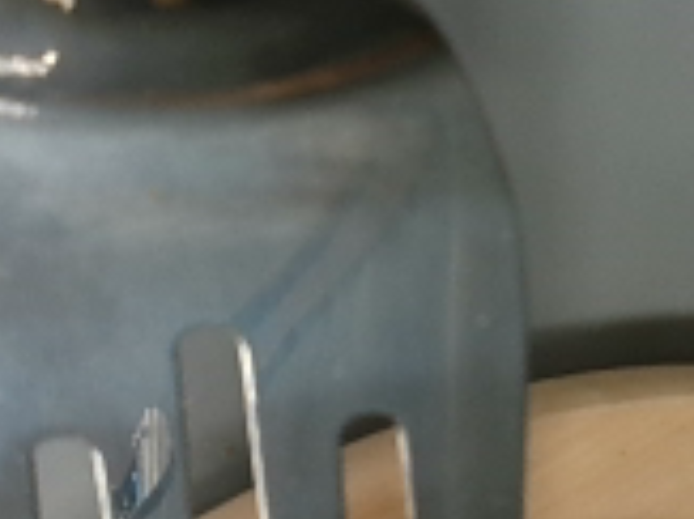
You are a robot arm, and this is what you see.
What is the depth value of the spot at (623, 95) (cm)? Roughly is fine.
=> I'd estimate 16 centimeters.
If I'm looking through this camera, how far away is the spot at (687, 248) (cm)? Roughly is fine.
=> About 17 centimeters.
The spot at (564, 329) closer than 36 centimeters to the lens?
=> yes
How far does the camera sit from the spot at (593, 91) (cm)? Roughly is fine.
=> That's 16 centimeters.
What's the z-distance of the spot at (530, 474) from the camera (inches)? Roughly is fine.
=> 6 inches or so.
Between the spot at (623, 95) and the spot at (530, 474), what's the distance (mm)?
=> That's roughly 47 millimeters.
